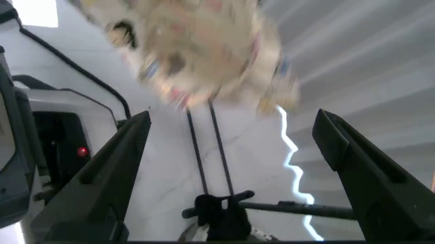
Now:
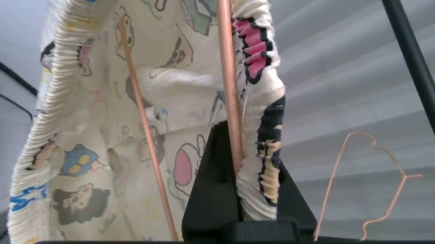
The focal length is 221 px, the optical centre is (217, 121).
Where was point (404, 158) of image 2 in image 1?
out of view
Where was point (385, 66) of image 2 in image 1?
out of view
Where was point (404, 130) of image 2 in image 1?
out of view
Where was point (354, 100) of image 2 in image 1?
out of view
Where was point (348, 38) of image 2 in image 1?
out of view
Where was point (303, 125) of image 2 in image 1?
[385, 84]
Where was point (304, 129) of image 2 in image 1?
[387, 89]
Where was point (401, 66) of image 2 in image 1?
out of view
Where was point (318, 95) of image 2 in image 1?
[405, 45]
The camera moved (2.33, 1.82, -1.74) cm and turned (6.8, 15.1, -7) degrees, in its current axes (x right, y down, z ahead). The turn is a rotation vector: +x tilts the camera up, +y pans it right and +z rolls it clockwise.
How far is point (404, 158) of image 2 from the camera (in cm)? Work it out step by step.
Match in image 1: out of view, so can't triangulate
Depth by eye ≈ 84.2 cm
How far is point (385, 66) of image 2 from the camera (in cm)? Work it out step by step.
Match in image 1: out of view, so can't triangulate
Depth by eye ≈ 89.1 cm
